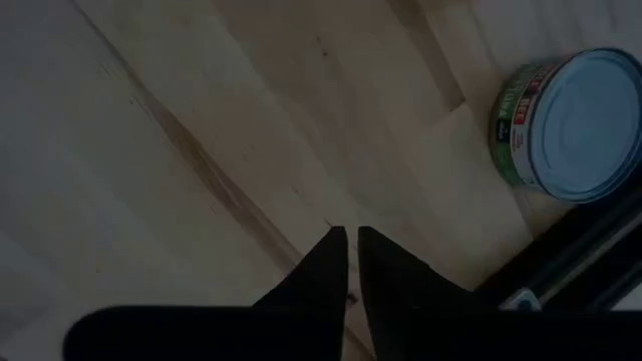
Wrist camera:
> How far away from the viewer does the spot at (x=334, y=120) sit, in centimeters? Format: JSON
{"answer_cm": 17.1}
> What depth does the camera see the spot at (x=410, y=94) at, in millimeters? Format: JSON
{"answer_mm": 178}
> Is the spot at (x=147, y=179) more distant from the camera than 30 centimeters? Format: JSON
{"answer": false}
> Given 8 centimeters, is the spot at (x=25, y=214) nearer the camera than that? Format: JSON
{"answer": false}
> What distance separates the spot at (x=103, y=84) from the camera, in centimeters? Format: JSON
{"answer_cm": 14.3}
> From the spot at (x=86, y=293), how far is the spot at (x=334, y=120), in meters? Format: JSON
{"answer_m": 0.150}
